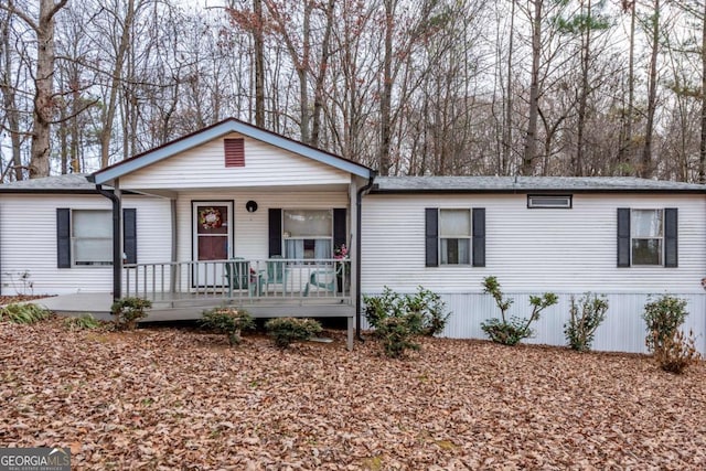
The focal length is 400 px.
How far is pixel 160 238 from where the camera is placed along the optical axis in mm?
9148

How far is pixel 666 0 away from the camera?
586 inches

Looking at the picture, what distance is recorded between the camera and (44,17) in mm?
10227

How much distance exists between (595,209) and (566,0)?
10.3 m

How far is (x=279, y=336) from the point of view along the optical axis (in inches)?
254

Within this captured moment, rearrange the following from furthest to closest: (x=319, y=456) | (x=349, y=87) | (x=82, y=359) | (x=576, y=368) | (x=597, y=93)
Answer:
(x=597, y=93) > (x=349, y=87) > (x=576, y=368) > (x=82, y=359) > (x=319, y=456)

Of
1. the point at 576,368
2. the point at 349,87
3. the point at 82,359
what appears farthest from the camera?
the point at 349,87

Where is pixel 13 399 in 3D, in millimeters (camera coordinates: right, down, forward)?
(-3264, 1582, 3863)

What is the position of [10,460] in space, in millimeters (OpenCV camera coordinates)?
(-2683, 1763, 3145)

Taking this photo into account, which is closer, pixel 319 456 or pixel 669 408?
pixel 319 456

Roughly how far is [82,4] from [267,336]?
46.9 feet

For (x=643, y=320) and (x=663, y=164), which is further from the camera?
(x=663, y=164)

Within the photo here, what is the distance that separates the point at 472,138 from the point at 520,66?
144 inches

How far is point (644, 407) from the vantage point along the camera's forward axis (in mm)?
5543

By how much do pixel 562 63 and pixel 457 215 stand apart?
38.1 feet

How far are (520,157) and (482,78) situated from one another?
441cm

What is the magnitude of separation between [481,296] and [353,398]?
542 cm

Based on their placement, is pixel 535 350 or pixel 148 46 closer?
pixel 535 350

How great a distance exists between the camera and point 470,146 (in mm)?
19641

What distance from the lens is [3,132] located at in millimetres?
17016

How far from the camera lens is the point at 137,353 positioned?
5.67 metres

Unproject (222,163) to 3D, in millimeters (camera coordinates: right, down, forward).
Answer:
(-2258, -1238, 6934)

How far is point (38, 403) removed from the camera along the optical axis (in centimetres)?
385
